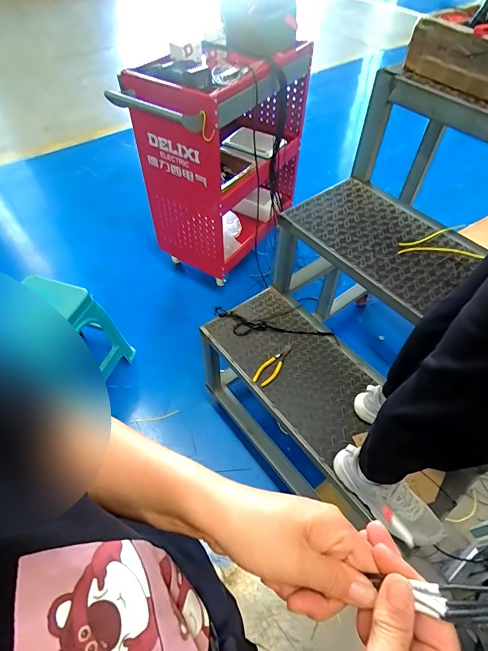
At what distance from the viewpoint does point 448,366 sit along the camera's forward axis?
0.44m

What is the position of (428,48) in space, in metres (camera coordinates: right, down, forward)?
(0.421, -0.630, 0.841)

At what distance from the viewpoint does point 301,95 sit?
1.69 m

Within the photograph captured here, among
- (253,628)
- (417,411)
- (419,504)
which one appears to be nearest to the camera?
(417,411)

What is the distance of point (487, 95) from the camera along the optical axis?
0.78 m

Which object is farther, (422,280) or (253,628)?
(253,628)

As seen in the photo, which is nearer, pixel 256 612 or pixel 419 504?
pixel 419 504

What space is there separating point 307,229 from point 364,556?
83.1 centimetres

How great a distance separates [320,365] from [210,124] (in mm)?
873

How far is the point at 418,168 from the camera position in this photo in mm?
1315

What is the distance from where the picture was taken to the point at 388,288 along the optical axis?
0.85 m

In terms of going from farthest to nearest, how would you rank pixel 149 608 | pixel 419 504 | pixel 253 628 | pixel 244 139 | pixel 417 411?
pixel 244 139 → pixel 253 628 → pixel 419 504 → pixel 417 411 → pixel 149 608

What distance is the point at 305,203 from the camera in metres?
1.03

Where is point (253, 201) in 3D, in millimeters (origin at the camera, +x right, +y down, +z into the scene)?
(45, -582, 1724)

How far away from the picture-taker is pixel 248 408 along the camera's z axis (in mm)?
1403

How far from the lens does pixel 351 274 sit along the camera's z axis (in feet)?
2.91

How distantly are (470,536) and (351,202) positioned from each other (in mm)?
1161

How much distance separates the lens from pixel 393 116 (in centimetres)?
222.3

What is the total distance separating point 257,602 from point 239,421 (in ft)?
1.81

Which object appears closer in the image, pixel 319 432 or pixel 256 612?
pixel 319 432

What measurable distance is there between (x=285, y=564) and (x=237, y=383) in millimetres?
1182

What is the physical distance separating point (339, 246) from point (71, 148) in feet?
6.48

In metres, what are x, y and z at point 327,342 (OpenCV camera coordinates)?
(0.251, 0.051, 1.094)
